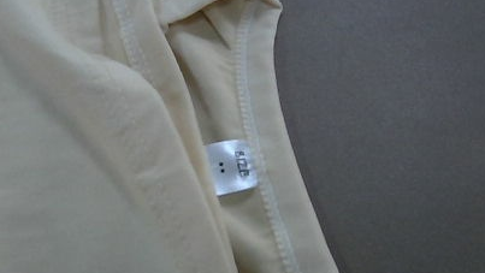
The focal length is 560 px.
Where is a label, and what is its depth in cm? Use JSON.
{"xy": [231, 162], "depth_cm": 20.1}
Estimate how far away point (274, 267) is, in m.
0.182
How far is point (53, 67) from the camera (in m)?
0.228
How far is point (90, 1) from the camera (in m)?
0.253
